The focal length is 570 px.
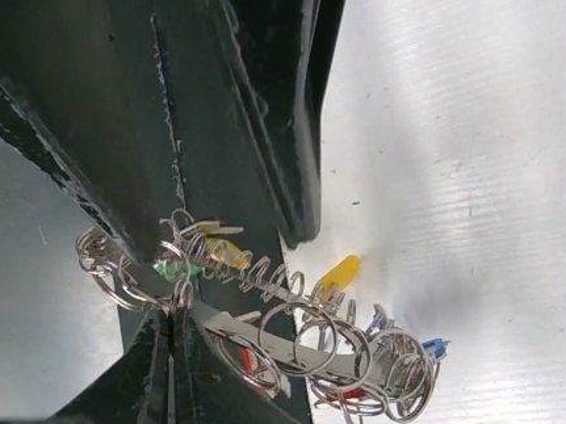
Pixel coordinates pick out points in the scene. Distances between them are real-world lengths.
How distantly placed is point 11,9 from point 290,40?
2.02 inches

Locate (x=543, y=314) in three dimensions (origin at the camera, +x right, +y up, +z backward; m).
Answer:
(0.135, -0.055, -0.327)

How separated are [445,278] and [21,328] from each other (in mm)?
314

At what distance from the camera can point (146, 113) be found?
1.331ft

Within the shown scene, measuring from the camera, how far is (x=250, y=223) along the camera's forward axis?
0.377 meters

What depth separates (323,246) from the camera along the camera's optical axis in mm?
362

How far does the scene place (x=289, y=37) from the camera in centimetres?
9.3

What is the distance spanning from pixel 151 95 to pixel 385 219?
7.30 inches

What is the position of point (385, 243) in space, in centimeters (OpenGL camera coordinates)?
(5.8, -1.9, -35.2)

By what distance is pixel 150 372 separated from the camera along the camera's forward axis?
0.096 m

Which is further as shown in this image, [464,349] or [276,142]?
[464,349]

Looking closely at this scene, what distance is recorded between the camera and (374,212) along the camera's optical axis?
1.168 ft

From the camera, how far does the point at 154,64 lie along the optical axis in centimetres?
40.7

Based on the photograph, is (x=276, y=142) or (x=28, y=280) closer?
(x=276, y=142)

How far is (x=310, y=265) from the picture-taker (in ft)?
1.192

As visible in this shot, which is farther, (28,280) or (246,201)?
(28,280)

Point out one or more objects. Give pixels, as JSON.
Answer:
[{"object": "green tag", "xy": [181, 272]}]

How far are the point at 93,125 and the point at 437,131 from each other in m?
0.264
